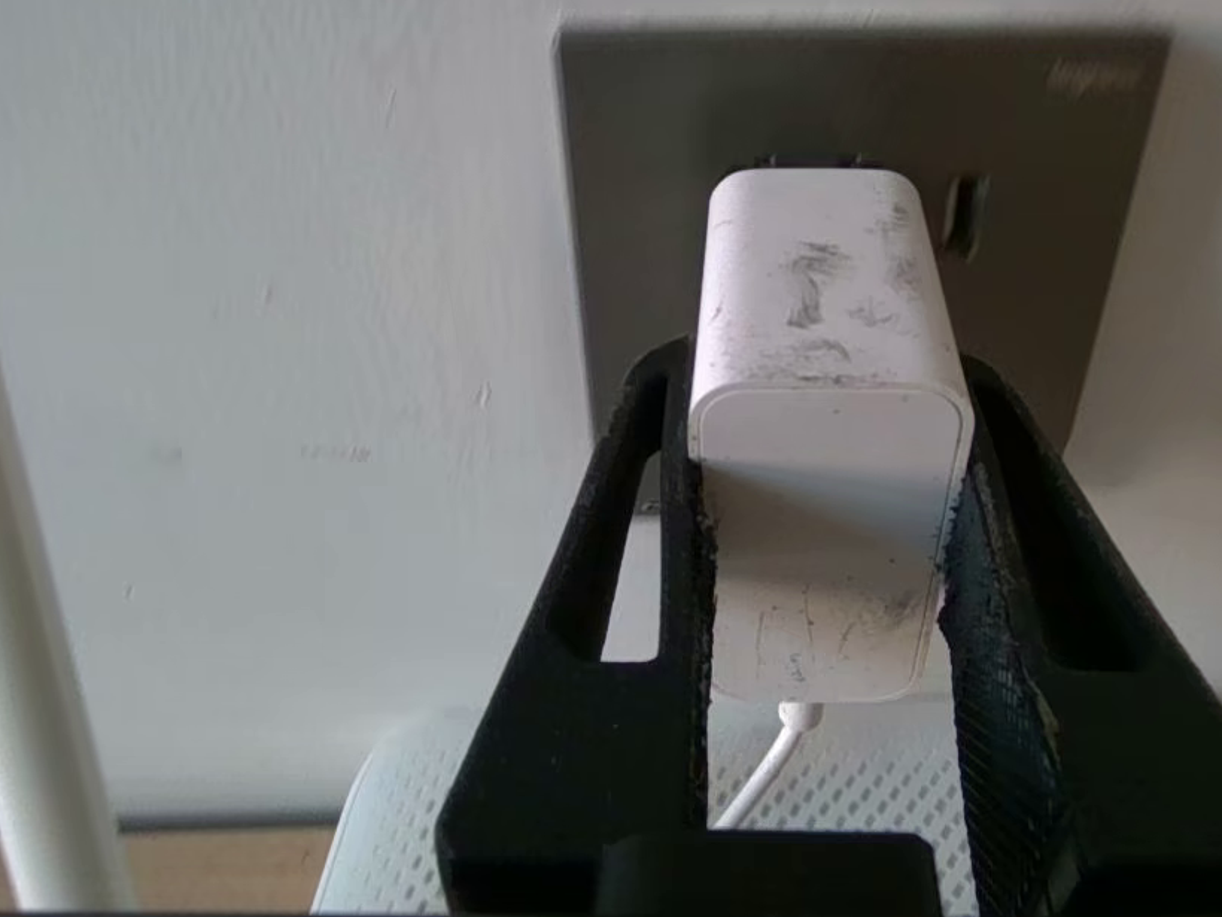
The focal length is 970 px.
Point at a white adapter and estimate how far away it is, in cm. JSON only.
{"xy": [829, 462], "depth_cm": 10.3}
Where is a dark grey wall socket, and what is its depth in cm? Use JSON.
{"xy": [1087, 225], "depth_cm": 15.8}
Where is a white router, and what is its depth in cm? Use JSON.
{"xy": [401, 820], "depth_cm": 21.6}
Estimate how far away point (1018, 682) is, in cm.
8.0
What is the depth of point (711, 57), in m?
0.143
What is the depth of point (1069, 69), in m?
0.144
